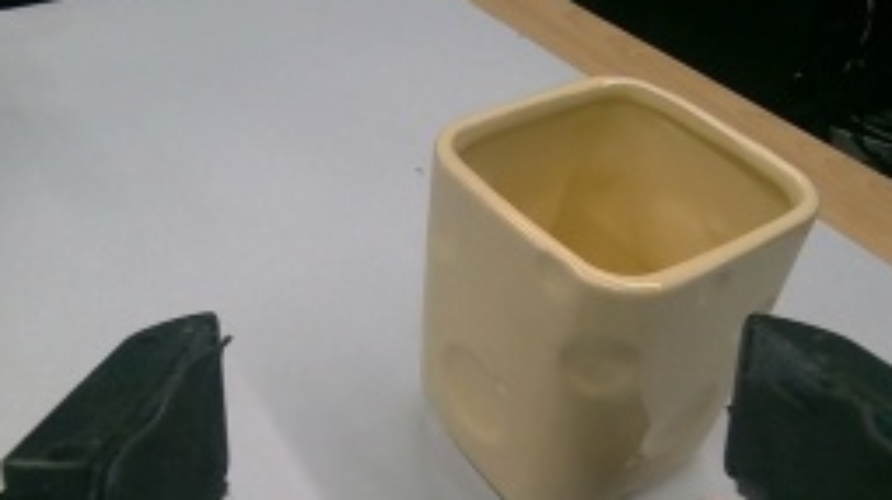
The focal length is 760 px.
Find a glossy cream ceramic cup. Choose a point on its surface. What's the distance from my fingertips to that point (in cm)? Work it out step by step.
Where the fingertips would meet: pixel (475, 355), depth ≈ 11.2 cm
Glossy cream ceramic cup: pixel (620, 222), depth ≈ 25.1 cm
Forward = object depth − fingertip depth = 25.1 − 11.2 = 13.9 cm
Right of the fingertips ≈ 5.9 cm
Down from the fingertips ≈ -3.6 cm
Distance = √(forward² + right² + down²) = √(13.9² + 5.9² + (-3.6)²) = 15.5 cm
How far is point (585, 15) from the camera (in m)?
0.568
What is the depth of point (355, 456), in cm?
26.4
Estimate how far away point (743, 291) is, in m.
0.191
